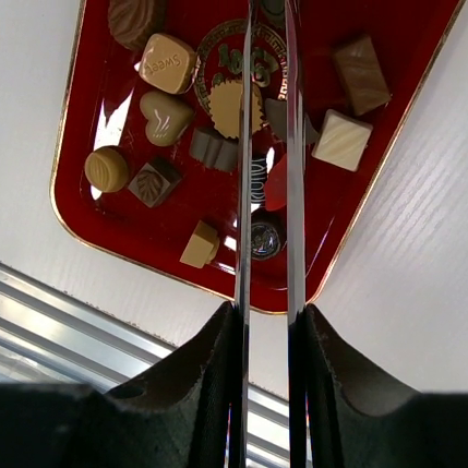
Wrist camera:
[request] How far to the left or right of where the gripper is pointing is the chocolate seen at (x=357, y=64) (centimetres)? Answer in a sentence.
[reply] The lateral move that lines the hand up with the chocolate seen at (x=357, y=64) is 4.1 centimetres right.
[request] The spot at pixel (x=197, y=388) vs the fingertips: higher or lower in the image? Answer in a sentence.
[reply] The spot at pixel (x=197, y=388) is lower in the image.
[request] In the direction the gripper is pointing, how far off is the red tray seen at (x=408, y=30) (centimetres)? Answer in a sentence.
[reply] Projected onto the approach axis, the distance from the fingertips to the red tray seen at (x=408, y=30) comes to 14.1 centimetres.
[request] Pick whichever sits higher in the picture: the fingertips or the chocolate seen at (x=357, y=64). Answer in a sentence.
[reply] In the picture, the chocolate seen at (x=357, y=64) appears higher than the fingertips.
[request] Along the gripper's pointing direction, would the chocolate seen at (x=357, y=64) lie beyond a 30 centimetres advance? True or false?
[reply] false
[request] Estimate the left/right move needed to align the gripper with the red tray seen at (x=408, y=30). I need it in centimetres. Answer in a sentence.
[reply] The left/right displacement of the red tray seen at (x=408, y=30) relative to the tool tip is 6.7 centimetres right.
